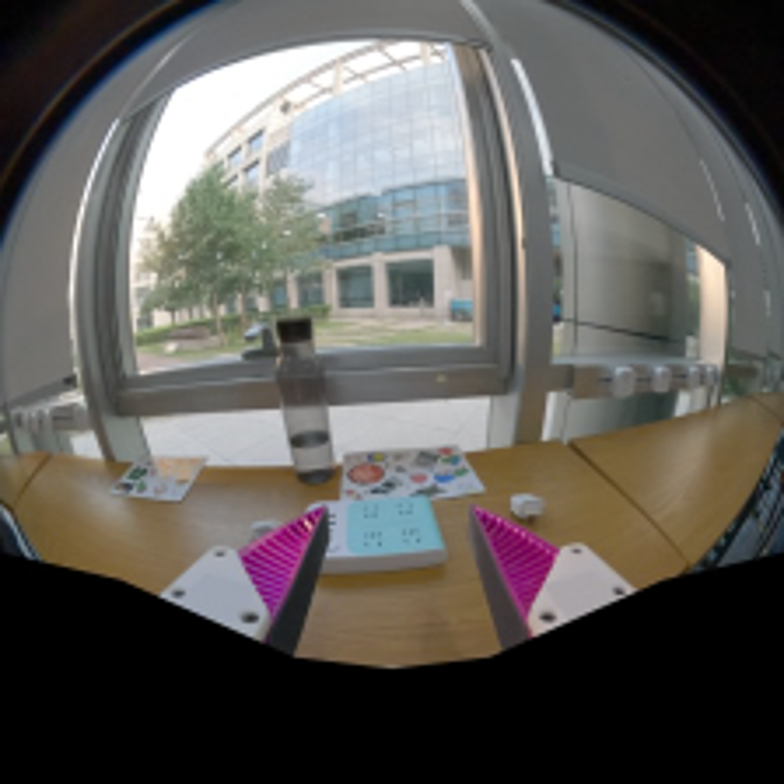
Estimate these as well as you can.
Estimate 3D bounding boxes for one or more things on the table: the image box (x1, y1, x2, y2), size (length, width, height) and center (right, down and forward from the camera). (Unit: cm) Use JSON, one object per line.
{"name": "white blue power strip", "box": [308, 497, 448, 574], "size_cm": [14.3, 9.2, 3.2], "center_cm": [-1.7, 16.8, 32.6]}

